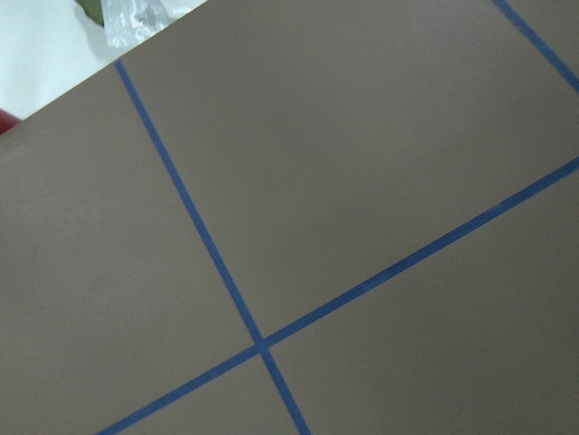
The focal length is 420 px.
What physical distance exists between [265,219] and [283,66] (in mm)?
175

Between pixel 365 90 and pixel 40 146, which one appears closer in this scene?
pixel 365 90

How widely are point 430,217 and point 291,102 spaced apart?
0.626ft

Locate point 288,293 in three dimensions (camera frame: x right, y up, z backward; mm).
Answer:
(-2, -72, -416)

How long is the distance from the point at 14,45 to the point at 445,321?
0.762 m

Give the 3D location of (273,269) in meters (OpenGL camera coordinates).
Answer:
(-0.016, -0.050, -0.425)

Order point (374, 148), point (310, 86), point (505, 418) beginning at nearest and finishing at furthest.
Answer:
1. point (505, 418)
2. point (374, 148)
3. point (310, 86)

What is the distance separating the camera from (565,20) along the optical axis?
1.348ft

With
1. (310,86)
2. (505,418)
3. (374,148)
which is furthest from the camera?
(310,86)

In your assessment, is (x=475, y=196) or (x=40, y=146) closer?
(x=475, y=196)

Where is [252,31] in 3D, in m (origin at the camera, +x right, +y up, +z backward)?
(-0.043, 0.218, -0.487)

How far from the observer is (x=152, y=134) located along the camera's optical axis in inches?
19.01

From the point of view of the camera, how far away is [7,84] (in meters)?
0.665

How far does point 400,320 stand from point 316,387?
100mm

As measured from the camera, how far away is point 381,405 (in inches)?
14.92

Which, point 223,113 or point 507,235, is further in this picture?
point 223,113

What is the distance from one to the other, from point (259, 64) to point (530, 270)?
13.71 inches

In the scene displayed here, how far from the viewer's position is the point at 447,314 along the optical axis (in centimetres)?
38.2

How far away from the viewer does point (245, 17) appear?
19.41 inches

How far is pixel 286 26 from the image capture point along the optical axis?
480 mm

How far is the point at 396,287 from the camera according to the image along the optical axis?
0.395 meters

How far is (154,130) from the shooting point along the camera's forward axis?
48.3cm

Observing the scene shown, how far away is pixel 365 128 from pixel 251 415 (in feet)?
0.996
